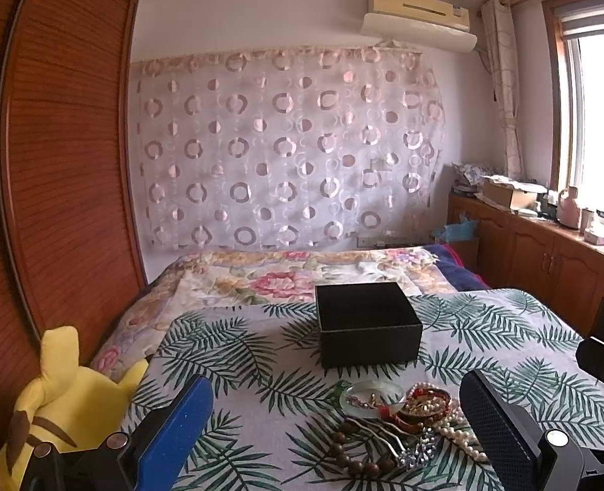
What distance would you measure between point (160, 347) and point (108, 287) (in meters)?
0.81

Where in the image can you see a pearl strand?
(460, 441)

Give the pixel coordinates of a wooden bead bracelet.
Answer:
(360,458)

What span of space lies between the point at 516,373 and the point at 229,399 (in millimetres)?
368

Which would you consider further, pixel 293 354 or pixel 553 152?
pixel 553 152

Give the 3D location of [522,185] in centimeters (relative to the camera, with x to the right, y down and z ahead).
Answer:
(135.0, -42.9, 154.4)

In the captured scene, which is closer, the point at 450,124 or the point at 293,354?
the point at 293,354

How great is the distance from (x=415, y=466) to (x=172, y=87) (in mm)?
2428

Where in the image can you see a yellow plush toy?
(53, 423)

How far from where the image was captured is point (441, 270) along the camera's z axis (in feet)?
4.38

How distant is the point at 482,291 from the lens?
52.3cm

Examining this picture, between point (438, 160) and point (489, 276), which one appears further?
point (438, 160)

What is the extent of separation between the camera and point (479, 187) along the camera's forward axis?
6.340ft

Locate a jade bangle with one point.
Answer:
(370,394)

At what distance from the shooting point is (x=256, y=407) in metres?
0.30

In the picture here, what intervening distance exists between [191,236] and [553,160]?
8.691 ft

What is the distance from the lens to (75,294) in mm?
798

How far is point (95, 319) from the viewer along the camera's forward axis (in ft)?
2.94

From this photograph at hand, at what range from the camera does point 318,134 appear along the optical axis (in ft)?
6.87

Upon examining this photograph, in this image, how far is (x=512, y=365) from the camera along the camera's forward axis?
0.32m

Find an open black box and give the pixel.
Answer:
[368,323]

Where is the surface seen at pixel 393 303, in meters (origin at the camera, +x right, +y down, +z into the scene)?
(0.139, 0.087, 0.448)
